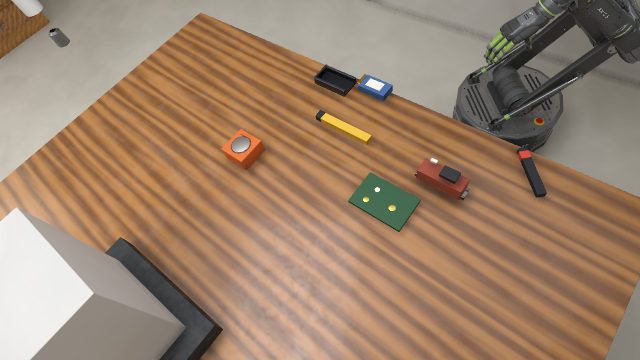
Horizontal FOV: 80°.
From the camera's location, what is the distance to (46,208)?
136.1 centimetres

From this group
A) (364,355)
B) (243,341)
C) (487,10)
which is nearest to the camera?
(364,355)

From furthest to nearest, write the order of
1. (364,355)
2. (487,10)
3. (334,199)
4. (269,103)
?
(487,10) > (269,103) > (334,199) > (364,355)

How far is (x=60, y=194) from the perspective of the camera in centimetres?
138.3

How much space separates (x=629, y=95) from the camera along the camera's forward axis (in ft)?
7.096

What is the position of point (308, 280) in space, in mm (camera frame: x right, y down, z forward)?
(-32, 281, 1067)

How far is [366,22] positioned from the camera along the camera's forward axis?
9.375 ft

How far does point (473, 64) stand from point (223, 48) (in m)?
1.647

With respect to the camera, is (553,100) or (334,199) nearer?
(334,199)

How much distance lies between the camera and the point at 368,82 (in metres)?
1.360

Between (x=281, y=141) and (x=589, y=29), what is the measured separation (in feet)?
4.338

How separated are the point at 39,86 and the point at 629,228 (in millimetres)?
3893

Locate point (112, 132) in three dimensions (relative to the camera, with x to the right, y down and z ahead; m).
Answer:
(-0.816, -0.187, 1.499)

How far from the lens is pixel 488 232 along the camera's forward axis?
1.049 meters

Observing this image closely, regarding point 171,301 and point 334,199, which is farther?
point 334,199

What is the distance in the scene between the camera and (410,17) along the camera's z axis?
280.3cm

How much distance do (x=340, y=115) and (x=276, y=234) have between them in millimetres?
482

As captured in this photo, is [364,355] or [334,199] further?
[334,199]

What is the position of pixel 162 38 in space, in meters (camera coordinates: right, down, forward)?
(-1.318, -1.184, 3.191)

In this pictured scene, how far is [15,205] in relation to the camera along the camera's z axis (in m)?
1.393

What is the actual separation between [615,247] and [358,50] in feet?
6.945

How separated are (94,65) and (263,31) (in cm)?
144.9

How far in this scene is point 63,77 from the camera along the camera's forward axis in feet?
10.340
